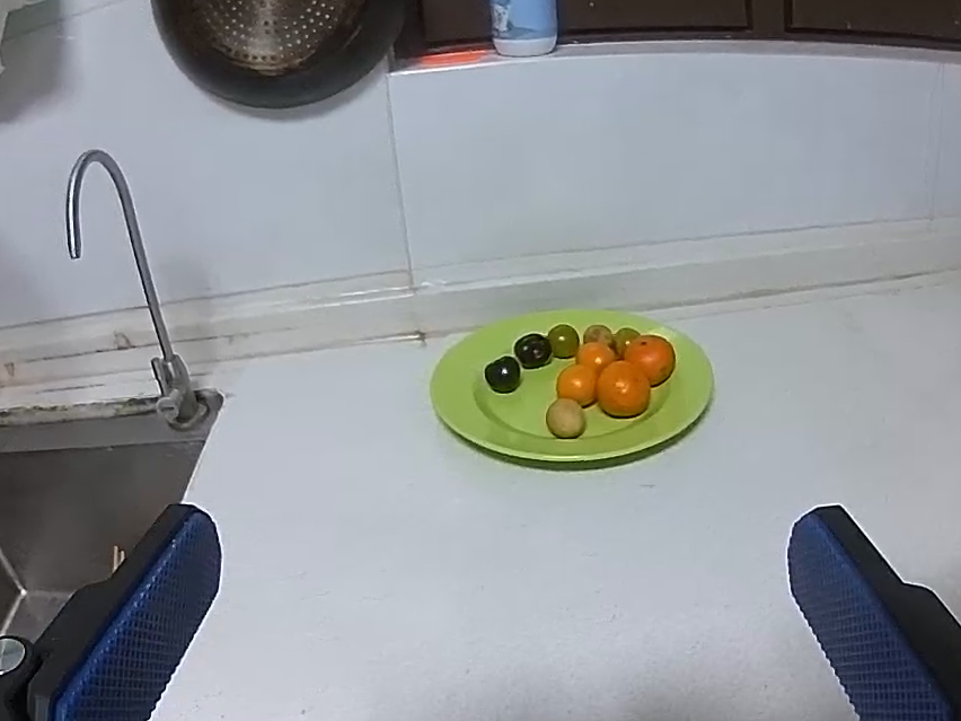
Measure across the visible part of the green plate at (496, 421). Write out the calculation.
True size ≈ 21.7 cm
Opposite edges: (430, 387), (712, 387)
Apparent size = 712 - 430 = 282 px
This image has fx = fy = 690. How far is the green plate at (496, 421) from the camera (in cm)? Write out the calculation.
Distance = focal length * true size / apparent size = 690 * 21.7 / 282 = 53.1 cm
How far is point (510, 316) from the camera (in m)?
0.66
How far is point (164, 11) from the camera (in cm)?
48.8
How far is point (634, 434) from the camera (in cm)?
46.7
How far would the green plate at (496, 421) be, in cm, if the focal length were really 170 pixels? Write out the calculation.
Distance = focal length * true size / apparent size = 170 * 21.7 / 282 = 13.1 cm
